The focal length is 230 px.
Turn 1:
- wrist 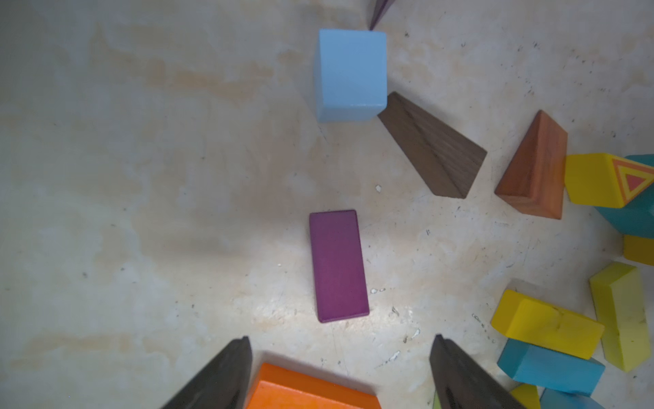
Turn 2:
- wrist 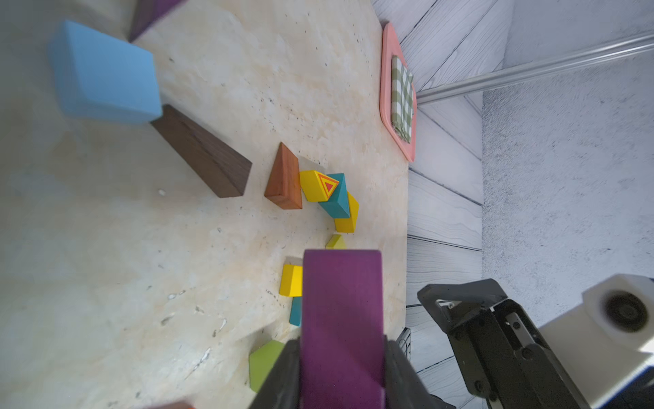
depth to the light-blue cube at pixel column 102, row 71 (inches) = 4.0
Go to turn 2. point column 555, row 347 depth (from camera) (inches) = 6.6
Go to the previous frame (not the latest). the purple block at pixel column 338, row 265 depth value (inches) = 5.2
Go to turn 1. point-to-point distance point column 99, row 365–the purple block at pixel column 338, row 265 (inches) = 5.7
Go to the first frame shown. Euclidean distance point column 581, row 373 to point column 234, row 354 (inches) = 10.3
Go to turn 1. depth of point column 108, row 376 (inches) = 5.1
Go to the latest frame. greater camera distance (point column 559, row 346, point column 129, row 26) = point column 559, row 346
